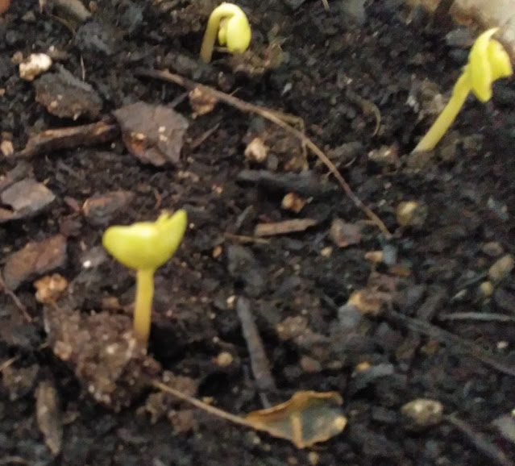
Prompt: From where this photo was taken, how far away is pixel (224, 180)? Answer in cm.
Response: 27.6 cm

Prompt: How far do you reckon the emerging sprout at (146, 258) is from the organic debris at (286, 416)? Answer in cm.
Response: 5.6 cm

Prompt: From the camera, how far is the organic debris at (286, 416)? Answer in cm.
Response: 23.5 cm

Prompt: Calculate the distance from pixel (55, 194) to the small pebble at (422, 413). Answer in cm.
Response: 11.4 cm

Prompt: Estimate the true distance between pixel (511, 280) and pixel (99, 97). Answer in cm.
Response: 12.8 cm

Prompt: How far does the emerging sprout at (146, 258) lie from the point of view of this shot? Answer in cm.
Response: 21.0 cm

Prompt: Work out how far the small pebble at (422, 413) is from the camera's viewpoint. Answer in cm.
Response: 23.6 cm

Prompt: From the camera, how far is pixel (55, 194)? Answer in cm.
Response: 26.4 cm

